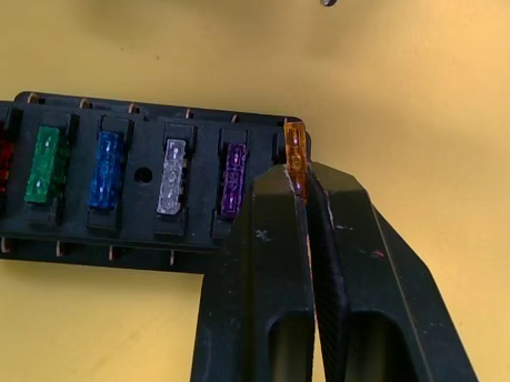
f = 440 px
**Question:** If the green fuse at column 48, row 177 were pushed sideways toward the image's nearest edge, would it go right or left?
**Answer:** left

**Question:** With the camera looking straight north, which compass direction, east or west, leads from the purple fuse at column 235, row 184 toward the green fuse at column 48, row 177?
**Answer:** west

